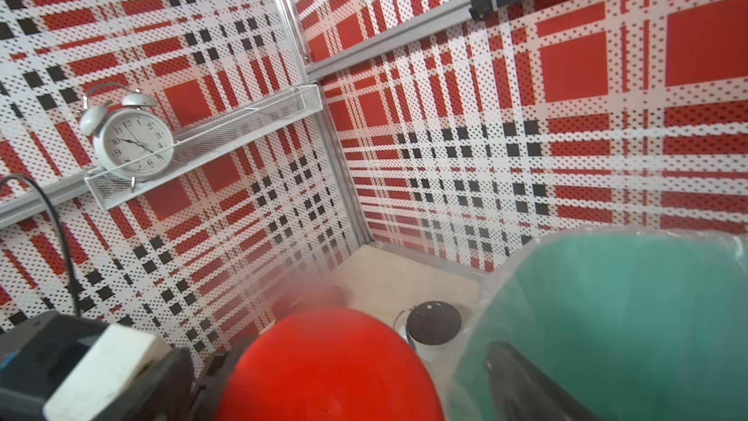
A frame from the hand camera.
is the teal bin @ 632,313 right of your jaws? Answer yes or no.
=> yes
Which way does the teal bin @ 632,313 need to move relative to the camera to reach the red lid @ 329,403, farther or closer?
=> closer
When the red lid @ 329,403 is moved to the teal bin @ 632,313, does it go right or left in the photo?
=> right
